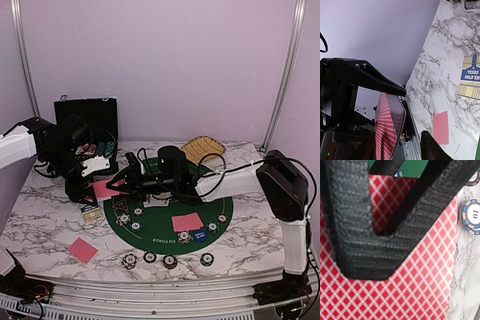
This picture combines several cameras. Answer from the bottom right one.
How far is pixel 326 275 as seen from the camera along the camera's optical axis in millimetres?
61

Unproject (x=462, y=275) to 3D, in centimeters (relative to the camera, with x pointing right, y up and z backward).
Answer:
(9.4, -5.2, -27.7)

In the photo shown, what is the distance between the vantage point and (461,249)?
27.2 centimetres

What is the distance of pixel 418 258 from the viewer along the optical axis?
67 millimetres

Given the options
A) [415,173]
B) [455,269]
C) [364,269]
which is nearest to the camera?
[364,269]

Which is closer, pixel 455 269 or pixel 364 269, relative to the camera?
pixel 364 269

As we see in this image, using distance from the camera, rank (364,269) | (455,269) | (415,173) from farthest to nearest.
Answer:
(455,269) > (415,173) > (364,269)

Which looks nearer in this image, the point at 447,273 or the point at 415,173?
the point at 447,273

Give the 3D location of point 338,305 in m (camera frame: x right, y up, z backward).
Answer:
(-0.021, -0.023, -0.063)

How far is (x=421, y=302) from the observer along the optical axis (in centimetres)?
6.9

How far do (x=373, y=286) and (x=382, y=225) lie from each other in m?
0.021

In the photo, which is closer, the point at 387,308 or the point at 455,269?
the point at 387,308

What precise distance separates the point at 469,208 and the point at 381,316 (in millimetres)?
220

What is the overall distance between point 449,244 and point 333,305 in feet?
0.152

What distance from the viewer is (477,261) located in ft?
0.914

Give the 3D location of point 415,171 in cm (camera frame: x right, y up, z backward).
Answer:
(2.2, 8.9, -24.6)

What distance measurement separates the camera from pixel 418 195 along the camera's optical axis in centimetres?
5.1

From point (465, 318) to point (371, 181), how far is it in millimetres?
295

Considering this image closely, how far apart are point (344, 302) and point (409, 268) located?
2.6cm

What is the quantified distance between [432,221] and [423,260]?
1.8 cm

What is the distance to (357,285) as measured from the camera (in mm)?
64

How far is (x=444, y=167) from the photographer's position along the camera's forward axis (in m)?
0.048

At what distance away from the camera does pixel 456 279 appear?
0.906 feet
